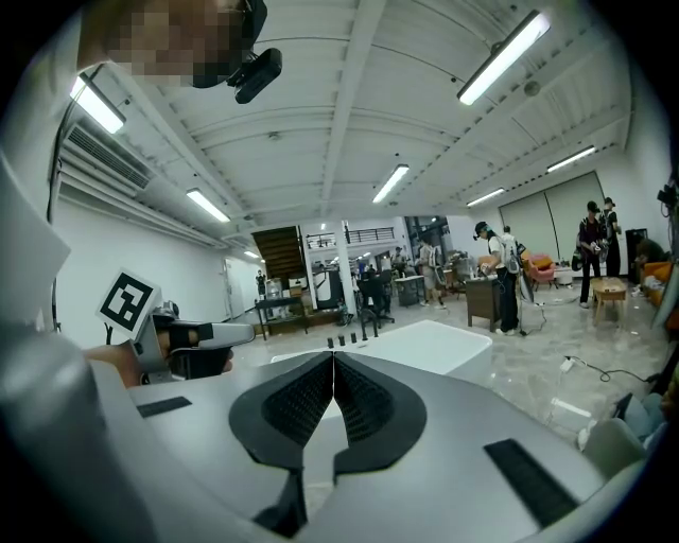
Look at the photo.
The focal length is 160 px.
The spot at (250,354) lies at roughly 2.50 m from the camera.
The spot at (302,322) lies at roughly 3.66 m from the camera.
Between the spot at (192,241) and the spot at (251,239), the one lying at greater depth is the spot at (251,239).
